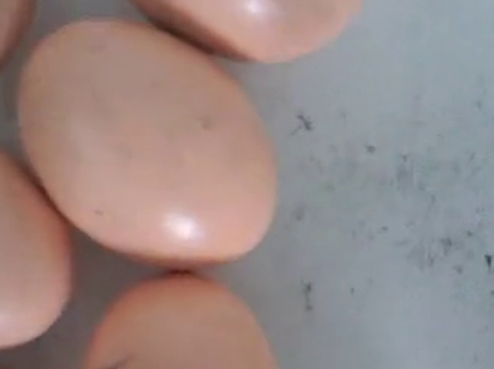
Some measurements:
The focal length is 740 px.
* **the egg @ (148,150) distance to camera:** 5 in
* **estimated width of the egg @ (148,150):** 2 in
